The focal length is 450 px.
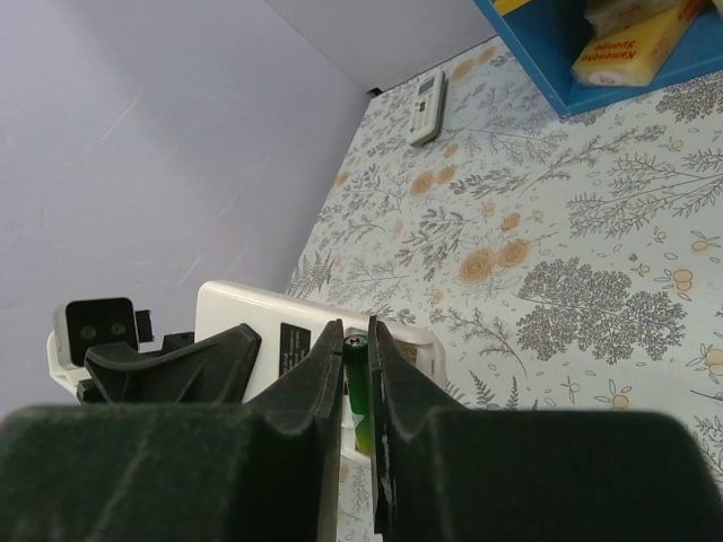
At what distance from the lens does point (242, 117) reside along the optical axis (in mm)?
728

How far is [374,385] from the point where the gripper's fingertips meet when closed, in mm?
54

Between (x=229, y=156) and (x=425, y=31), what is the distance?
0.365 m

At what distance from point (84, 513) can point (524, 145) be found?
19.99 inches

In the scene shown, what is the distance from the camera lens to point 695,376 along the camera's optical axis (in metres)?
0.267

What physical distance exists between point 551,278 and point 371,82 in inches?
24.32

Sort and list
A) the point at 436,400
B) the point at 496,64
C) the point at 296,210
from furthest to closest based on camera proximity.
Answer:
the point at 296,210 > the point at 496,64 > the point at 436,400

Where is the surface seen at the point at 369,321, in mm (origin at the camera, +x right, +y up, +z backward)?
(3, -15, -147)

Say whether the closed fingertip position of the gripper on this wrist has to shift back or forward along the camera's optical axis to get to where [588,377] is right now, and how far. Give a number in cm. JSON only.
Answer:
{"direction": "forward", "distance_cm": 16.4}

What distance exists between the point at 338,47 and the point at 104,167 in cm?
44.9

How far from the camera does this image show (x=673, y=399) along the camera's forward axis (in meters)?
0.270

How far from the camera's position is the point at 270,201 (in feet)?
2.483

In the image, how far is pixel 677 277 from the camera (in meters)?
0.301

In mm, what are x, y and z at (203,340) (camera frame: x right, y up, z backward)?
(-73, -30, -204)

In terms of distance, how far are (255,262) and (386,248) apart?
26.6 centimetres

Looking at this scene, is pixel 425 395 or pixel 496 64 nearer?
pixel 425 395

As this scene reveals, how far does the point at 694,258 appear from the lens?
11.74 inches

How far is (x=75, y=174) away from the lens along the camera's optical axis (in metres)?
0.583

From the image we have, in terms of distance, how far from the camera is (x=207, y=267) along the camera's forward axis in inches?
27.11

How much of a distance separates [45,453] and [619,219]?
398 mm

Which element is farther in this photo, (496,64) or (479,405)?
(496,64)

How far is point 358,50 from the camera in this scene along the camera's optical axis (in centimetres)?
78.1

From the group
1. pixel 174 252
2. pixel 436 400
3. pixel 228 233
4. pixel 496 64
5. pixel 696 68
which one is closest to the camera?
pixel 436 400

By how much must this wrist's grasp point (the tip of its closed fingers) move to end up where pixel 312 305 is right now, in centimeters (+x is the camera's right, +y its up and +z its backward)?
(-1.9, 0.7, -3.0)

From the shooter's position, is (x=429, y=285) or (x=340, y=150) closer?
(x=429, y=285)

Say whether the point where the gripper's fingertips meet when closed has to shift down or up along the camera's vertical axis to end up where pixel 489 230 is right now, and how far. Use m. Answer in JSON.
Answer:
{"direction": "up", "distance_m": 0.065}

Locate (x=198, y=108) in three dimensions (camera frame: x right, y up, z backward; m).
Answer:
(-0.253, 0.259, -0.683)
